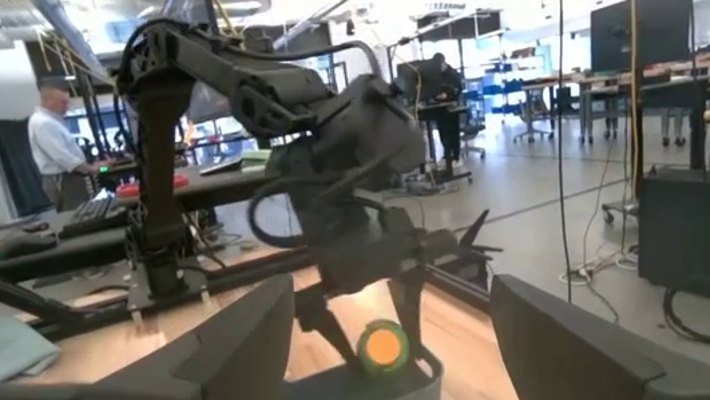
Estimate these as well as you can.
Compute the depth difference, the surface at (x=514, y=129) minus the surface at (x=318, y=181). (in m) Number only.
4.92
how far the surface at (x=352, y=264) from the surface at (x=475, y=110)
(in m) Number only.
5.23
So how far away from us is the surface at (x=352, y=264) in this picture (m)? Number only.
0.31
